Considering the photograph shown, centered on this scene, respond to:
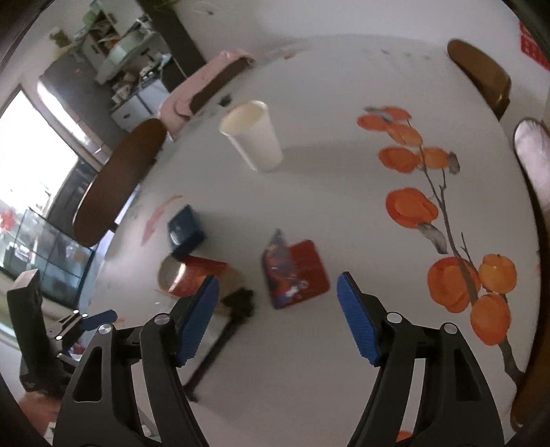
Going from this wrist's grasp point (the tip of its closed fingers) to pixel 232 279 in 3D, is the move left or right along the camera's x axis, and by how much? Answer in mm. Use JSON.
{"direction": "left", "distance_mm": 48}

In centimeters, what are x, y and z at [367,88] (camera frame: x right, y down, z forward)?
(18.6, -28.5, 34.5)

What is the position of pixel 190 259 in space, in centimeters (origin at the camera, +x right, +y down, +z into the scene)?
(-10.6, 4.2, 23.9)

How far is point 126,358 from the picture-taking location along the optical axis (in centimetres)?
5.6

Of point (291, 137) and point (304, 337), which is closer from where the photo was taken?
point (304, 337)

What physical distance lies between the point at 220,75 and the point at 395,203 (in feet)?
2.65

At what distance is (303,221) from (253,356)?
0.16 m

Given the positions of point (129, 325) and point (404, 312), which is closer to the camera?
point (404, 312)

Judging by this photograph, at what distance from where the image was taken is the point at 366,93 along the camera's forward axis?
335 millimetres

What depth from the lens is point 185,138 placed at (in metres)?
0.48

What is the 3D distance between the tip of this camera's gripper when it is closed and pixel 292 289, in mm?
84

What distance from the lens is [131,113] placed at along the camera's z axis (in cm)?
110.7

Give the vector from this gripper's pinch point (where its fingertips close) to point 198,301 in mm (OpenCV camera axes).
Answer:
(-37, -1, -41)

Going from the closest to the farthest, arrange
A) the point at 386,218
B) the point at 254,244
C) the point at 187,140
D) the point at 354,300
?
the point at 354,300 → the point at 386,218 → the point at 254,244 → the point at 187,140

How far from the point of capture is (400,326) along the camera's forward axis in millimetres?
66

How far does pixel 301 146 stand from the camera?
0.31m

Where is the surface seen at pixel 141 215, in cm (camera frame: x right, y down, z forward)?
(-29.1, -2.1, 38.2)

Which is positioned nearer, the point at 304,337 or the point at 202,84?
the point at 304,337

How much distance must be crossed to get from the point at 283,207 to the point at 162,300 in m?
0.21

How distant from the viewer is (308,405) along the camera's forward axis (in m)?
0.14

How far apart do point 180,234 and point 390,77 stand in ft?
1.75

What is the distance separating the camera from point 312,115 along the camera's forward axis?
344 millimetres

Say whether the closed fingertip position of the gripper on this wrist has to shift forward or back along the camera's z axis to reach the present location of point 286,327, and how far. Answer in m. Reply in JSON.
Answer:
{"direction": "forward", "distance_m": 0.061}

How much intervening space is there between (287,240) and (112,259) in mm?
401

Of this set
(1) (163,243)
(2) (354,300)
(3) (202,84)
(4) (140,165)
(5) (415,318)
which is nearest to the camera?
(2) (354,300)

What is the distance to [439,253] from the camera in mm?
169
